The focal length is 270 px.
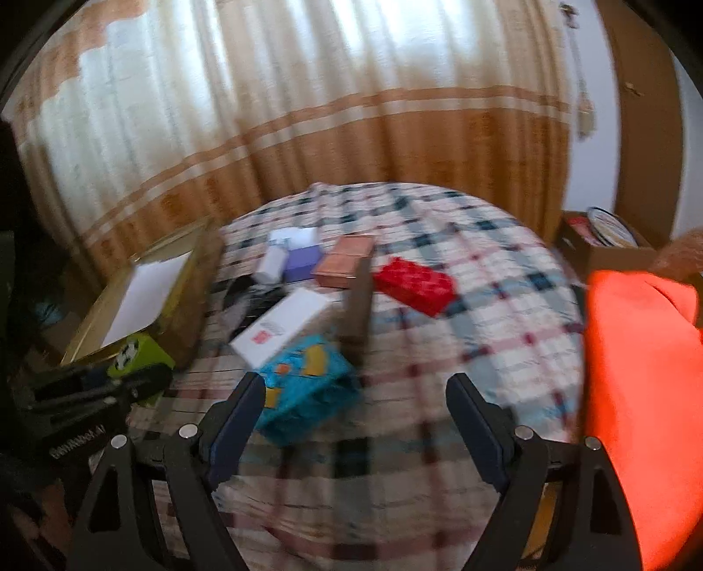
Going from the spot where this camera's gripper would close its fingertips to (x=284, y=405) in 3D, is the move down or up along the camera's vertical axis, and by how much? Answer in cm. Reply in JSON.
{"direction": "down", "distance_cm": 1.8}

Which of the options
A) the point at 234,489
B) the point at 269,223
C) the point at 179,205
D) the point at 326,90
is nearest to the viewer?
the point at 234,489

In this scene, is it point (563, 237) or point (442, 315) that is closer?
point (442, 315)

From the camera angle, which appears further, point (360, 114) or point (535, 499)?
point (360, 114)

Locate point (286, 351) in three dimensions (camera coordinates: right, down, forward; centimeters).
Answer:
(-4.2, 3.1, 16.4)

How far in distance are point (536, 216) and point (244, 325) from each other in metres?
0.827

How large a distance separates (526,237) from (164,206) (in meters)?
0.892

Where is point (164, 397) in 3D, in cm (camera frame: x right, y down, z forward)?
(-16.7, 8.4, 18.4)

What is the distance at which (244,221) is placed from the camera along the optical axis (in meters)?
0.453

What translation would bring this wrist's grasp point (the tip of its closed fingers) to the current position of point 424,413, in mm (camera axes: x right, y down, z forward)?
(37, 24, 6)

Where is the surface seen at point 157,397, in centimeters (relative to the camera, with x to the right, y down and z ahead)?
(-12.8, 6.2, 13.4)

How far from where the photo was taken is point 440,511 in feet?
0.292

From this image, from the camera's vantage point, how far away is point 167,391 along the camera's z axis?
19.1 cm

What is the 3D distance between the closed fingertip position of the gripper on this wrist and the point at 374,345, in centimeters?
6.3

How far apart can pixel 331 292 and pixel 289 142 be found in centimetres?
51.2

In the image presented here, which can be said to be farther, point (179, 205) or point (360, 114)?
point (179, 205)

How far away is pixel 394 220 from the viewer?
33.5 centimetres

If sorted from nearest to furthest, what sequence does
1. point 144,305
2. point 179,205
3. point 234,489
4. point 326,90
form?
1. point 234,489
2. point 144,305
3. point 326,90
4. point 179,205

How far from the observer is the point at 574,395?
11.2 centimetres

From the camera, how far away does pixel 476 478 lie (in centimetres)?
9.8

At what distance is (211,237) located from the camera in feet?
1.100

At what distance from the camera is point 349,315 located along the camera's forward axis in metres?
0.188

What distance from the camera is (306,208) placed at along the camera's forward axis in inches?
17.05

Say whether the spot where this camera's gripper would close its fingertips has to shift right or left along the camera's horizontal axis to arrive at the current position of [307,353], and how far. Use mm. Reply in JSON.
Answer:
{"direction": "left", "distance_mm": 29}

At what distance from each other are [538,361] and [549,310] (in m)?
0.051

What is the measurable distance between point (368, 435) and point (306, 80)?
68.0cm

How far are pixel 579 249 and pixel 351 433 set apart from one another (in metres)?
0.916
